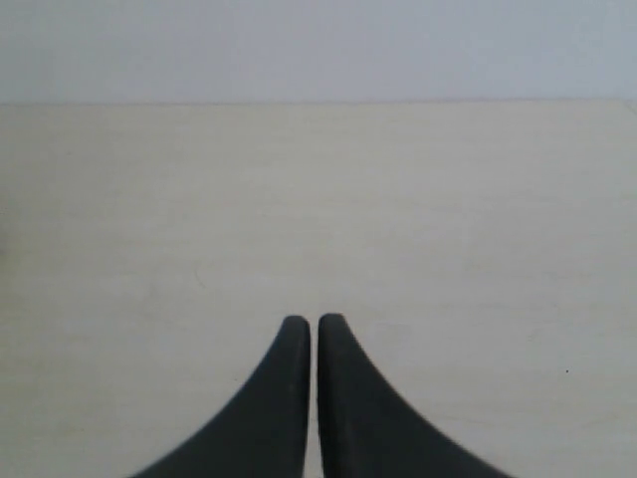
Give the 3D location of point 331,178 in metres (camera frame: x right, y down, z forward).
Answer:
(0.015, -0.041, 0.505)

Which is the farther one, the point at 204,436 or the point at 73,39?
the point at 73,39

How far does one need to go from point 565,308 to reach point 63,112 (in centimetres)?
62.7

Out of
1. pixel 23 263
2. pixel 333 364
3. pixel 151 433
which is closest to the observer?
pixel 333 364

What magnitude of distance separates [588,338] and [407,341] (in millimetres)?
122

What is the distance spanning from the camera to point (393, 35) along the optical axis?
1.979 feet

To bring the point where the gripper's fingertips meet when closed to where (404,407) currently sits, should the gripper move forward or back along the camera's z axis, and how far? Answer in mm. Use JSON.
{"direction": "back", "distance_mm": 42}

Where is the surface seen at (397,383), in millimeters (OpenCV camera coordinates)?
(51, 104, 310)

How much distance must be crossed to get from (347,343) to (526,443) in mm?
232

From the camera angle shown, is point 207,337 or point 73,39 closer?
point 207,337

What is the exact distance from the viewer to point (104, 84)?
662 mm

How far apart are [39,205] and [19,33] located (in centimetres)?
28.7

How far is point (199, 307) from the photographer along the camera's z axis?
0.366m

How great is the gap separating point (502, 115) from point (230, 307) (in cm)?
43.8

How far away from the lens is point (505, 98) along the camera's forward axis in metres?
0.651

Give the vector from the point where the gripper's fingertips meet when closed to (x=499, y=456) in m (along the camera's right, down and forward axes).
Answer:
(0.100, 0.099, 0.152)

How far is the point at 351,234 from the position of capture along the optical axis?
0.431 m

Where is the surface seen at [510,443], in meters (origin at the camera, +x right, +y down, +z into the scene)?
(0.108, 0.127, 0.278)

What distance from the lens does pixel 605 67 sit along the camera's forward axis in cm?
61.8

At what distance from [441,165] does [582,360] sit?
0.833ft

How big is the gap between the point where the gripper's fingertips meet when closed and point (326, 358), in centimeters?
2.6

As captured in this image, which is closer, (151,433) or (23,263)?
(151,433)

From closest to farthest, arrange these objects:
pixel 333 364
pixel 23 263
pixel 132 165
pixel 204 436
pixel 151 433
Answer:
1. pixel 204 436
2. pixel 333 364
3. pixel 151 433
4. pixel 23 263
5. pixel 132 165

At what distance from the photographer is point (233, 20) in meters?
0.600

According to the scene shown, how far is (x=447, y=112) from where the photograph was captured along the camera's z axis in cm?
63.1

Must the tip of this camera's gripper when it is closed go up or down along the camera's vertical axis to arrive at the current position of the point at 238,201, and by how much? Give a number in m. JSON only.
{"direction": "up", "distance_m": 0.048}

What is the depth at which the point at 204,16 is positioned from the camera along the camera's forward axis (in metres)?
0.598
